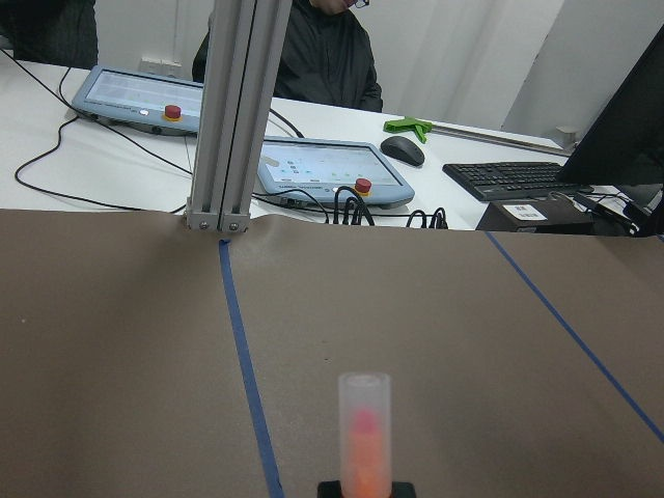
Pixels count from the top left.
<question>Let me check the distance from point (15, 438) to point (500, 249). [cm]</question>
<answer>~60.2 centimeters.</answer>
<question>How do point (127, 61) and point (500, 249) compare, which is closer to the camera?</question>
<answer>Point (500, 249).</answer>
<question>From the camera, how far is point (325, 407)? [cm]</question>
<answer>~40.1 centimeters.</answer>
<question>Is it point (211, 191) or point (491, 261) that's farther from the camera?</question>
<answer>Point (491, 261).</answer>
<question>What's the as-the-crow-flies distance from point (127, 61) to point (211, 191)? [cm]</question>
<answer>~200.9 centimeters.</answer>
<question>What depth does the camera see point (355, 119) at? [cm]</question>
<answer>~123.9 centimeters.</answer>
